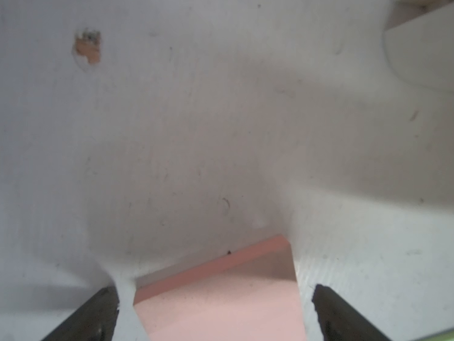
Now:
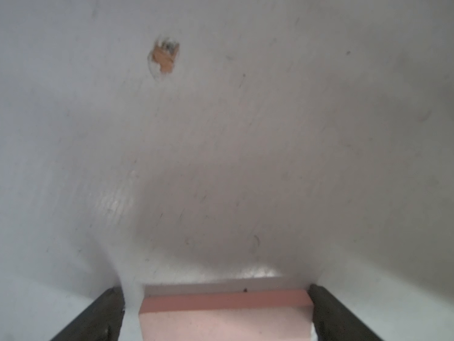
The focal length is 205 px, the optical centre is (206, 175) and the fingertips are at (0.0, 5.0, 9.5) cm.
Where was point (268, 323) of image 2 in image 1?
[255, 274]
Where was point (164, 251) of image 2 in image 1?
[143, 238]
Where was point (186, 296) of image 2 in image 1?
[173, 273]
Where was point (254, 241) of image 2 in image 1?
[224, 204]
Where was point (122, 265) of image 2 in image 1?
[108, 265]
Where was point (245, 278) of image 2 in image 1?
[226, 241]
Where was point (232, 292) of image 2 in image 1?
[217, 258]
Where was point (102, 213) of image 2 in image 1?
[69, 220]
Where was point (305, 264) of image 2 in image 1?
[276, 211]
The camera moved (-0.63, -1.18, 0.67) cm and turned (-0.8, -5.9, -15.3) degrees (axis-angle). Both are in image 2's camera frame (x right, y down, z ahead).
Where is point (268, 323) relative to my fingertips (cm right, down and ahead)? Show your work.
In image 1: (255, 274)
Lens distortion: small
Corrected for the turn = (255, 274) rotated by (0.8, 5.9, 15.3) degrees = (249, 285)
Shift in y = 285 - 323 = -38 px
Pixels from centre = 285 - 175 = 110 px
Depth = (focal length * move down - pixels from centre * move ahead) / shift = (205 * (-1.18) - 110 * 0.67) / (-38) = (-241.9 - 73.7) / (-38) = -315.6 / (-38) = 8.3 cm
Right of the camera ~ 2.5 cm
Down from the camera ~ 5.6 cm
From the fingertips = (right, down, depth) - fingertips = (2.5, 5.6, 8.3) - (0.0, 5.0, 9.5) = (2.5, 0.6, -1.2) cm
Would the fingertips close on that exact spot? maybe
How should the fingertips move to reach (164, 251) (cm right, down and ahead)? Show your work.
In image 1: (143, 238)
Lens distortion: small
Corrected for the turn = (143, 238) rotated by (0.8, 5.9, 15.3) degrees = (152, 218)
Shift in y = 218 - 251 = -33 px
Pixels from centre = 218 - 175 = 43 px
Depth = (focal length * move down - pixels from centre * move ahead) / shift = (205 * (-1.18) - 43 * 0.67) / (-33) = (-241.9 - 28.81) / (-33) = -270.71 / (-33) = 8.2 cm
Right of the camera ~ -1.7 cm
Down from the camera ~ 2.8 cm
From the fingertips = (right, down, depth) - fingertips = (-1.7, 2.8, 8.2) - (0.0, 5.0, 9.5) = (-1.7, -2.2, -1.3) cm
Would the fingertips close on that exact spot? no
